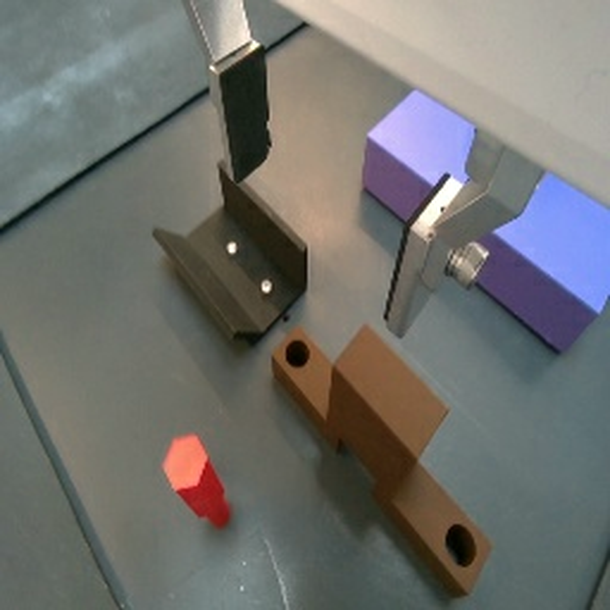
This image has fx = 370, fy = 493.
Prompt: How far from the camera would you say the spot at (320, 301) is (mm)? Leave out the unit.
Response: 355

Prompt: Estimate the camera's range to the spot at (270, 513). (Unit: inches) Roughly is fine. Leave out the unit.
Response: 11

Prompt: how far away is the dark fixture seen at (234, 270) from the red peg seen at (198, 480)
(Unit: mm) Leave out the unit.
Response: 196

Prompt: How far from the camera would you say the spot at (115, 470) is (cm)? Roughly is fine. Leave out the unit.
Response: 29

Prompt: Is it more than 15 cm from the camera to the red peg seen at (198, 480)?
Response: Yes

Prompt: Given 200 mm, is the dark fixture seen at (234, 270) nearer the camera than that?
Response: No

